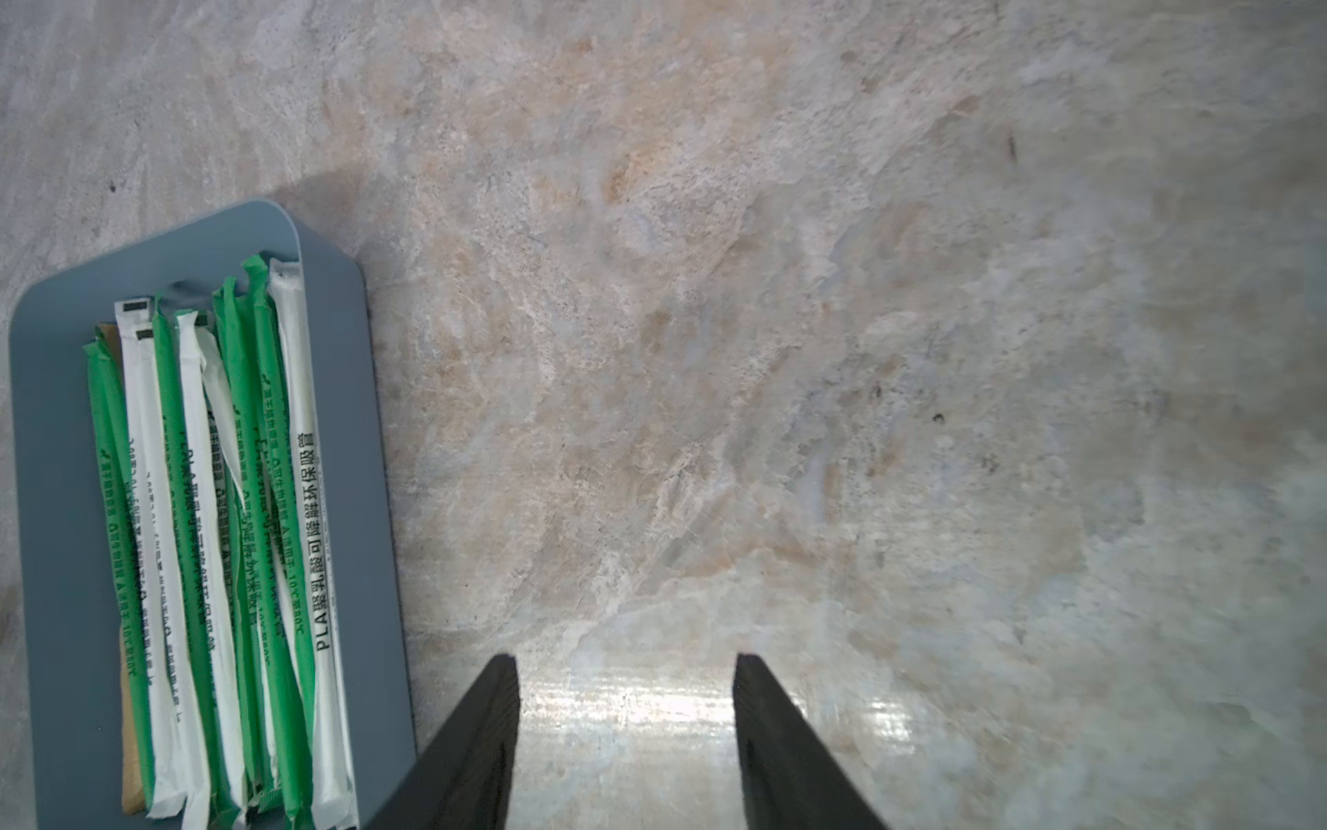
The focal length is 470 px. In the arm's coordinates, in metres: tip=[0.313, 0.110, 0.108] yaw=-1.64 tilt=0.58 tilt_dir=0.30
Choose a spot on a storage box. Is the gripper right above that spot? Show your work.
Storage box: pixel (177, 266)
Going straight down, the gripper lands at: (694, 568)
Gap right in the picture ~ -0.251 m
Gap up in the picture ~ 0.129 m
Picture right, in the arm's axes = (cos(yaw), sin(yaw)) = (cos(-1.64), sin(-1.64)) = (-0.069, -0.998)
Picture up, in the arm's axes = (-sin(yaw), cos(yaw)) = (0.998, -0.069)
Move = gap right * picture right + gap up * picture up = -0.251 * (-0.069, -0.998) + 0.129 * (0.998, -0.069) = (0.146, 0.242) m
Target = tip + move = (0.313, 0.110) + (0.146, 0.242) = (0.459, 0.352) m
Length of the move = sqrt(0.146**2 + 0.242**2) = 0.283 m
Lined up (within 0.02 m)? 0.283 >= 0.02, so no
